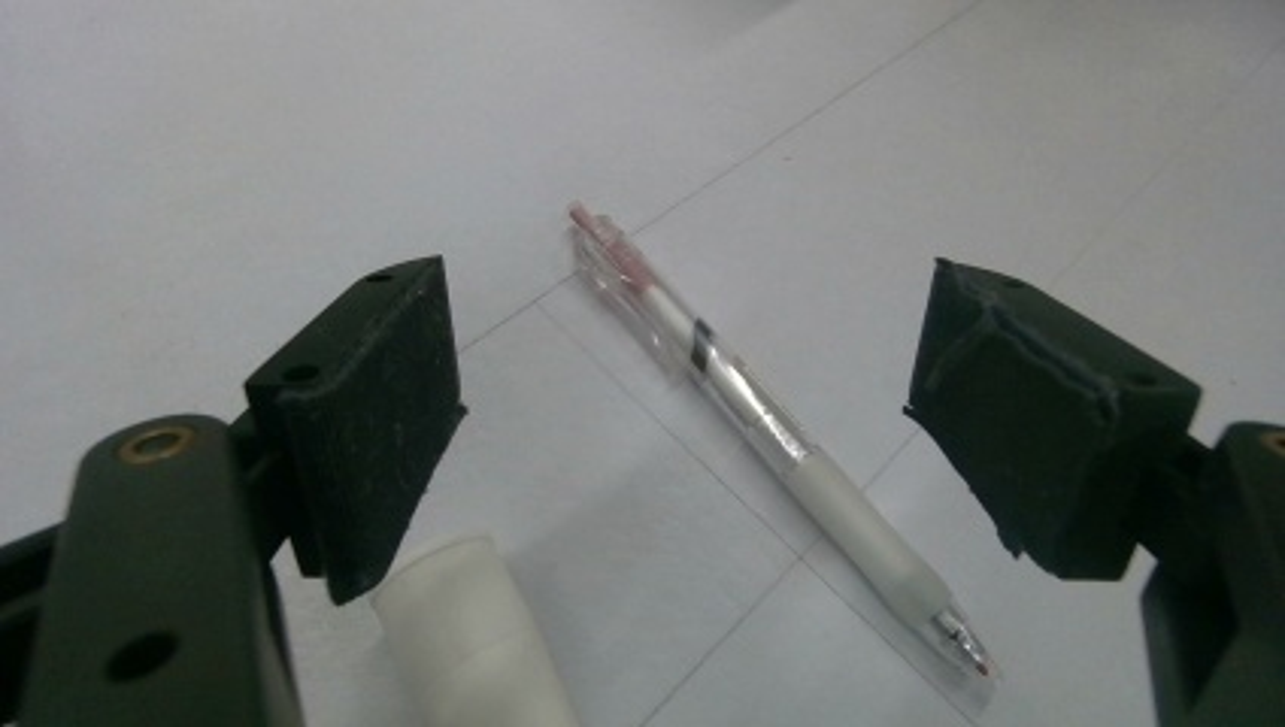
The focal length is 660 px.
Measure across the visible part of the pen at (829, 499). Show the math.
Real size ≈ 14.7 cm
Edge pixels: (571, 215), (989, 674)
Size in the image = √((989 - 571)² + (674 - 215)²) = 621 px
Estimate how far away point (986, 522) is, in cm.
14.4
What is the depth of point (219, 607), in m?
0.053
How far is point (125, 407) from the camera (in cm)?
15.3
